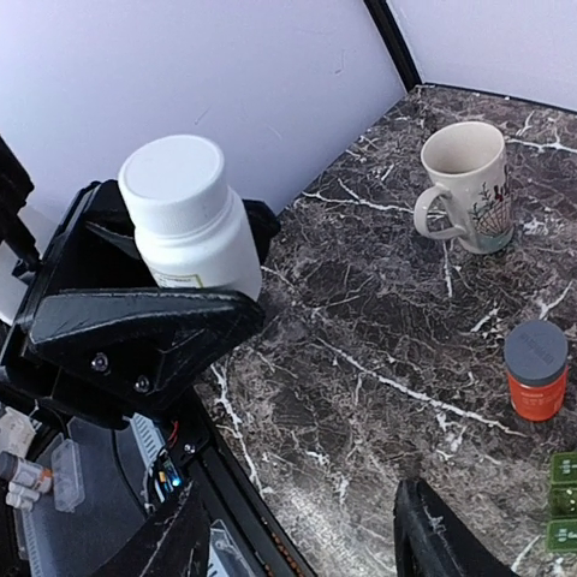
Input: Always grabbing the rightmost remaining item in view, which of the grey cap at [536, 343] or the white cap at [173, 186] gets picked second?
Output: The white cap.
Input: With x counting up from the image's left edge, would assigning the beige mug at [464, 155]'s x to the white cap at [173, 186] by mistake give an x that is too large or too small?
Output: Too large.
Input: Taking horizontal pixel position as a number rising toward the right, does the beige mug at [464, 155] score higher than the white bottle at [195, 243]?
Output: Yes.
Input: Suppose the robot picks up the white bottle at [195, 243], then the grey cap at [536, 343]. Which way does its hand move between the picks, right or left?
Output: Right.
Input: With view-space z negative in front of the camera, would the white cap at [173, 186] or the grey cap at [536, 343] have a z of smaller magnitude? Answer the grey cap at [536, 343] or the white cap at [173, 186].
Output: The white cap.
Input: If you scatter-plot the objects' pixel coordinates on matplotlib's default y-up axes without inverting them, which of the white bottle at [195, 243] or the beige mug at [464, 155] is plotted higher?
Output: The white bottle.
